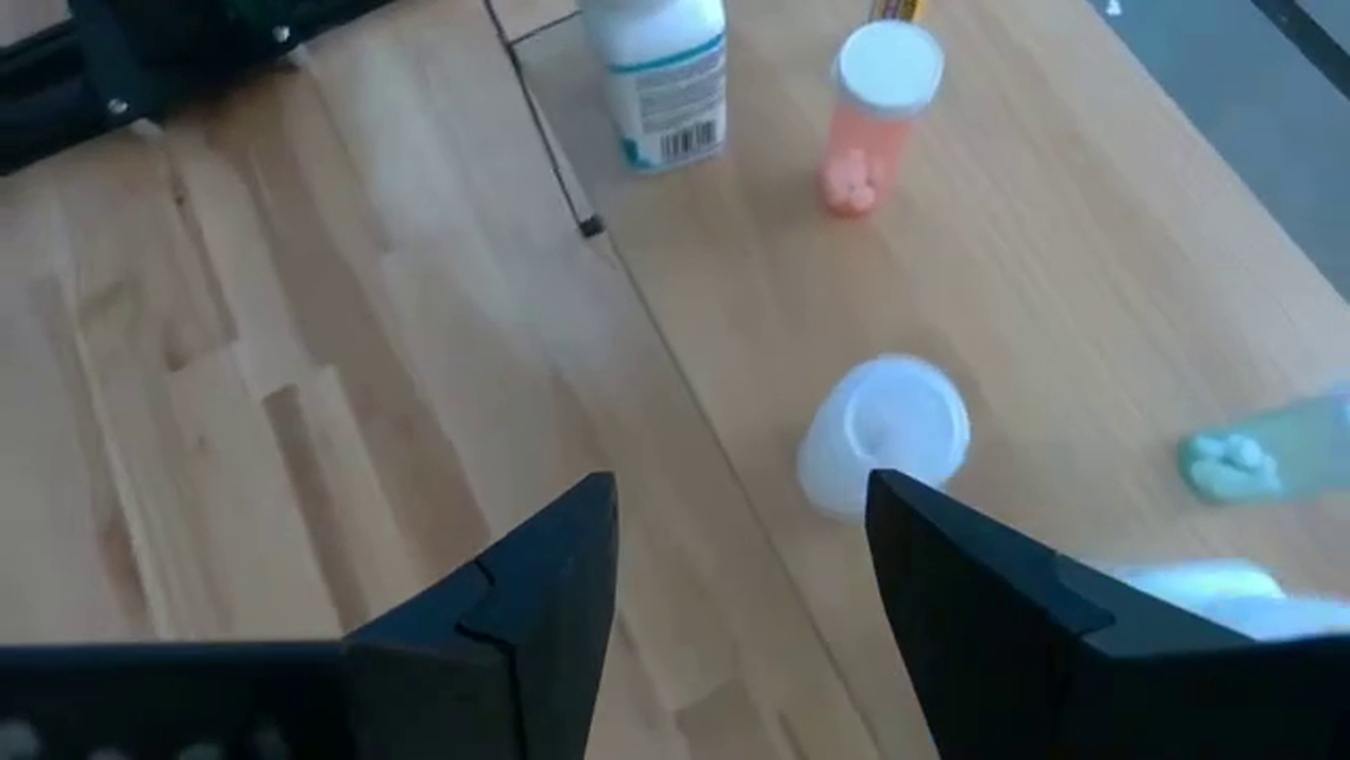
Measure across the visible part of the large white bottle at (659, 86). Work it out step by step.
True size ≈ 3.6 cm
Edge pixels: (606, 86), (724, 86)
Size in pixels = 724 - 606 = 118 px
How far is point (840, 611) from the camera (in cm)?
19.6
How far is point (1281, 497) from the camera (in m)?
0.19
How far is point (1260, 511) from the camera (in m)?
0.20
